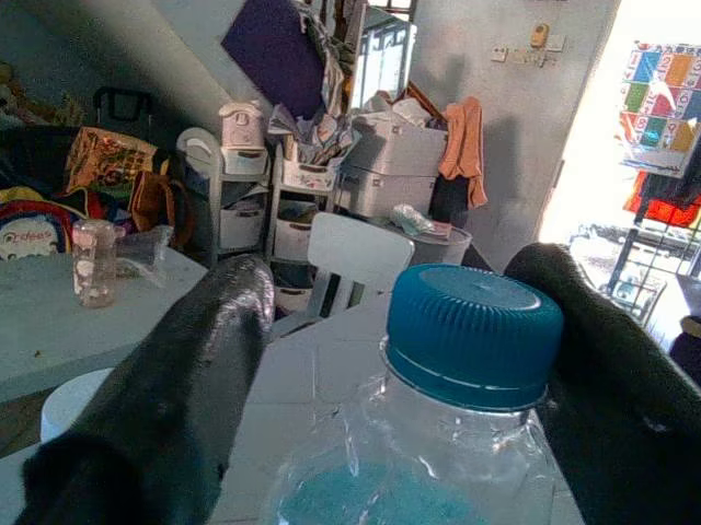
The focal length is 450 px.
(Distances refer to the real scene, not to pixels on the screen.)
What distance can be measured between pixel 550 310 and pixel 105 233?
99.3 centimetres

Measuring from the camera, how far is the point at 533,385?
2.84 inches

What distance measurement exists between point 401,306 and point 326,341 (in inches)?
15.87

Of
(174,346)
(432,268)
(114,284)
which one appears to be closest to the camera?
(174,346)

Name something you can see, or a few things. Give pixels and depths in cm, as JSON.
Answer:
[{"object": "blue-cap bottle", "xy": [467, 372], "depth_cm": 7.1}]

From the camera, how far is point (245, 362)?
0.078 meters

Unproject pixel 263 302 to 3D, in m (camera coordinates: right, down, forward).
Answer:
(-0.017, 0.009, 0.085)

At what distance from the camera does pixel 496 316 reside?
7.0cm

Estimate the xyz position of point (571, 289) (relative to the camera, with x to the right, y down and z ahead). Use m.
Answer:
(0.039, 0.006, 0.077)

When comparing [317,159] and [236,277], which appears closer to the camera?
[236,277]

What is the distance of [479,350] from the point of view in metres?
0.070

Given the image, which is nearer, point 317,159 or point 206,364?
point 206,364

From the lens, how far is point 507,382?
7.1 cm

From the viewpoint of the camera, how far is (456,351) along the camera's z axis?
0.231ft

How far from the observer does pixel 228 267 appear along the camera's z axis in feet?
0.276

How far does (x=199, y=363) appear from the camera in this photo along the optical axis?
62mm
